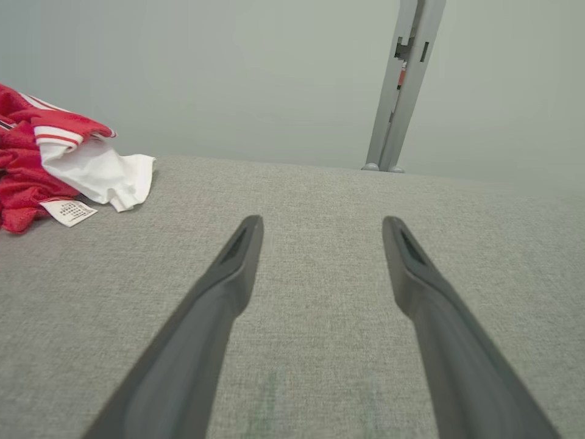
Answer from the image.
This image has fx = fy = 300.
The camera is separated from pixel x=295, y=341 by 17 centimetres.
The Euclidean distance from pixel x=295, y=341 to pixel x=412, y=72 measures 57 centimetres.
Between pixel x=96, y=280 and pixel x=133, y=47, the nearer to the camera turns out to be pixel x=96, y=280.
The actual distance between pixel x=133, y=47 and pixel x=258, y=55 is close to 22 centimetres.
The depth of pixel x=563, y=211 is 32 centimetres.
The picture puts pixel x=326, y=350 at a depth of 17 centimetres.
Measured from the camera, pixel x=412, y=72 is 55 centimetres away.
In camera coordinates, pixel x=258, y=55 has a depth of 54 centimetres.
